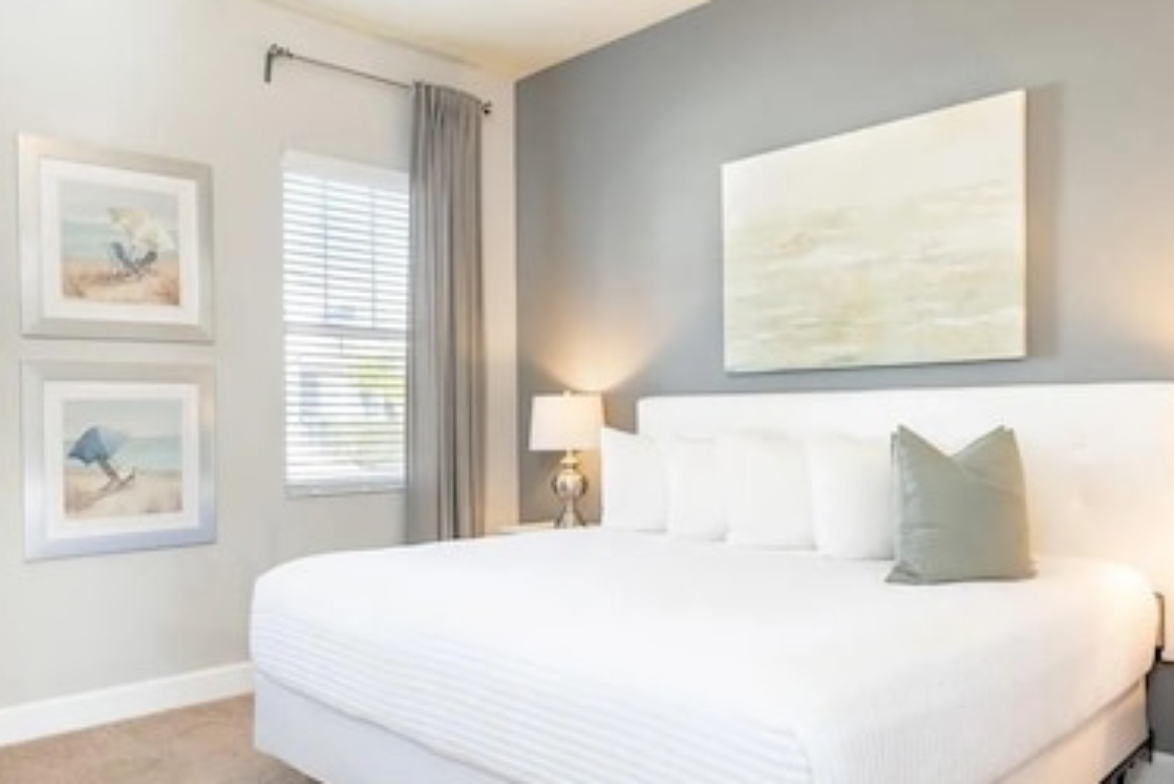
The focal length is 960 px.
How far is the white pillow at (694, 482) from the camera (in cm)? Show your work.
Opposite edges: (693, 438), (698, 539)
Physical size ≈ 36.2 cm
Apparent size = √((698 - 693)² + (539 - 438)²) = 101 px
Distance = focal length × physical size / apparent size = 960 × 36.2 / 101 = 344.1 cm
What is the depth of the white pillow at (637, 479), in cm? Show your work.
Opposite edges: (633, 433), (633, 530)
Physical size ≈ 36.6 cm
Apparent size = 530 - 433 = 97 px
Distance = focal length × physical size / apparent size = 960 × 36.6 / 97 = 362.2 cm
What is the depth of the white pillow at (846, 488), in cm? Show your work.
Opposite edges: (849, 436), (857, 559)
Physical size ≈ 37.3 cm
Apparent size = √((857 - 849)² + (559 - 436)²) = 123 px
Distance = focal length × physical size / apparent size = 960 × 37.3 / 123 = 291.1 cm
